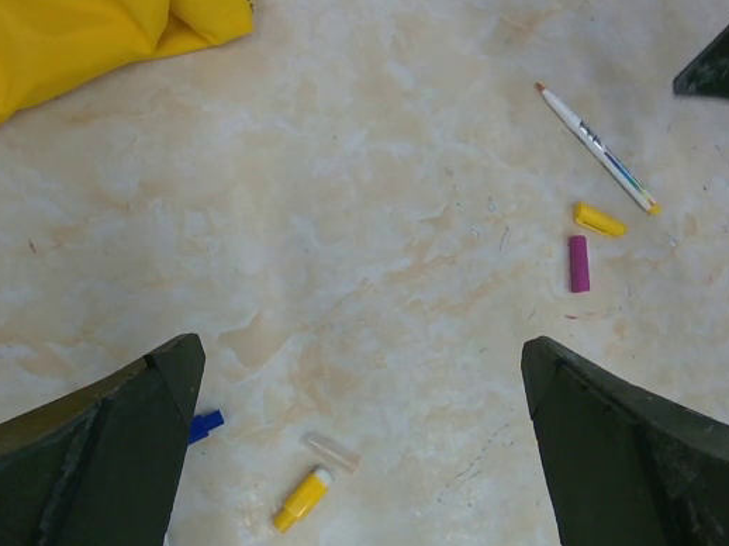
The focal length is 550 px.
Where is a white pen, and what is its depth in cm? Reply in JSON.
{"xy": [580, 128], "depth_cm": 42.0}
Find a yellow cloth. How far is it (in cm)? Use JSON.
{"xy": [10, 23], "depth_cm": 28.3}
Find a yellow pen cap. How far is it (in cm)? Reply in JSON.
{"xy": [588, 217], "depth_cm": 39.6}
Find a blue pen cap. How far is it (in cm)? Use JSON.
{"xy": [204, 421], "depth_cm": 30.5}
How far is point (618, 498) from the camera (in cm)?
9.4
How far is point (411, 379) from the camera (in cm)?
34.9
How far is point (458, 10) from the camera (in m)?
0.412
